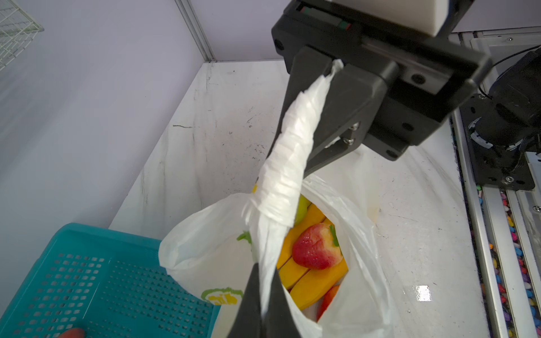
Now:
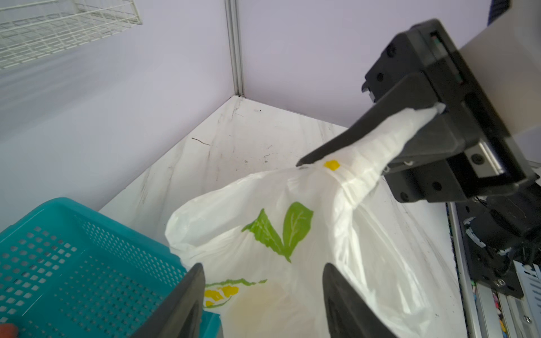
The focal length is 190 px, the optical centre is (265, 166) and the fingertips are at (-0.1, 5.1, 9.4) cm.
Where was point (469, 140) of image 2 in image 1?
[387, 72]
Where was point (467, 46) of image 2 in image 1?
out of view
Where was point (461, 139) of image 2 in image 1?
[376, 79]
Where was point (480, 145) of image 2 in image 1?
[408, 65]
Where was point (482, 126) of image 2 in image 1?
[398, 46]
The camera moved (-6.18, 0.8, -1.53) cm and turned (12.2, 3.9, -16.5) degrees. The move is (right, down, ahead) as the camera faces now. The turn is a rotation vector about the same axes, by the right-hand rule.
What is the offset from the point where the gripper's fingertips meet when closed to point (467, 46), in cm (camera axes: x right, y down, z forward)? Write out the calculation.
In image 1: out of view, so can't triangulate
Depth ~ 10.1 cm
Right of the camera ~ 10.8 cm
Down from the camera ~ -6.0 cm
Offset = (right, down, depth) - fingertips = (10.8, -6.0, 10.1) - (-0.1, 5.1, 9.4) = (10.9, -11.1, 0.7) cm
Between the fingers? no
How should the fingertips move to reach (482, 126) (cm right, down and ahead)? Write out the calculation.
In image 1: (398, 46)
Lens distortion: small
With the camera's turn undone = (398, 46) rotated by (-12.2, -3.9, 16.5) degrees = (390, 134)
Shift in x = 390 - 482 = -92 px
Pixels from centre = 390 - 265 = 125 px
Depth = (focal length * move right - pixels from centre * move ahead) / shift = (190 * (-6.18) - 125 * (-1.53)) / (-92) = (-1174.2 - (-191.25)) / (-92) = -982.95 / (-92) = 10.7 cm
Right of the camera = (x - centre x) * depth / focal length = (482 - 265) * 10.7 / 190 = 12.2 cm
Down from the camera = (y - centre y) * depth / focal length = (126 - 166) * 10.7 / 190 = -2.3 cm
Offset = (right, down, depth) - fingertips = (12.2, -2.3, 10.7) - (-0.1, 5.1, 9.4) = (12.3, -7.4, 1.3) cm
Between the fingers? no
